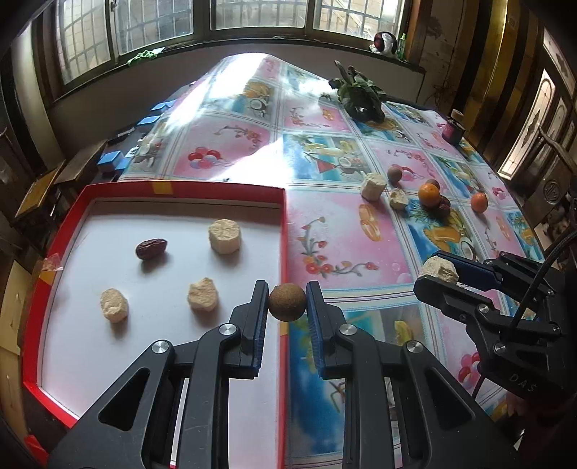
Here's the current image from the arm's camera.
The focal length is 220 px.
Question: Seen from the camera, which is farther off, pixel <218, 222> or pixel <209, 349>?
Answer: pixel <218, 222>

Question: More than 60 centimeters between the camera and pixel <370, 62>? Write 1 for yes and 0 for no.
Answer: 1

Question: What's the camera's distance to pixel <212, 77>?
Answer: 36.0 centimeters

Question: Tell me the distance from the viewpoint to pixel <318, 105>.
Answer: 42.5 centimeters

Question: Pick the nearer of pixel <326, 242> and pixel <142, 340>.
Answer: pixel <142, 340>

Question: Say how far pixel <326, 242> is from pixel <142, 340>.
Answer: 19.5 centimeters

